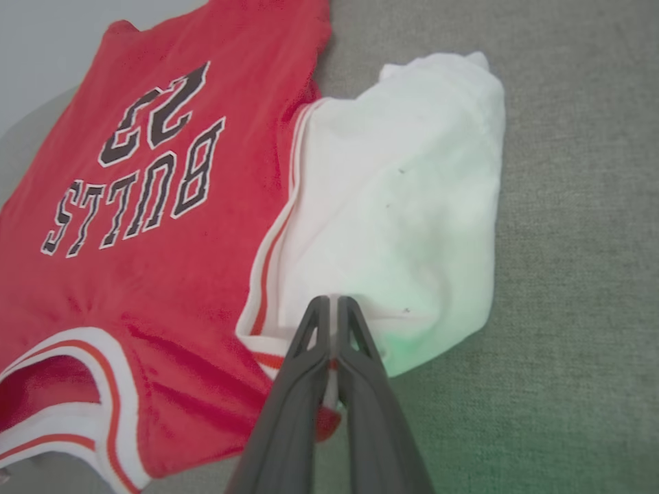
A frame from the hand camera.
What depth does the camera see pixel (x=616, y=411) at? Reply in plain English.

The depth is 10.0 cm.

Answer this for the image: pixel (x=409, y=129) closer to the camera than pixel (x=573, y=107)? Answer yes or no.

yes

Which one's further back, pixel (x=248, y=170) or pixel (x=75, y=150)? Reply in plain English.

The farther one is pixel (x=75, y=150).

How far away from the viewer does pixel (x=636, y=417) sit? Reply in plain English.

Maybe 9.8 cm.

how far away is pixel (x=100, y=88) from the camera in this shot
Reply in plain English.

Its depth is about 30.5 cm.

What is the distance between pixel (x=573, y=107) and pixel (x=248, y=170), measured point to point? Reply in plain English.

roughly 15.1 cm

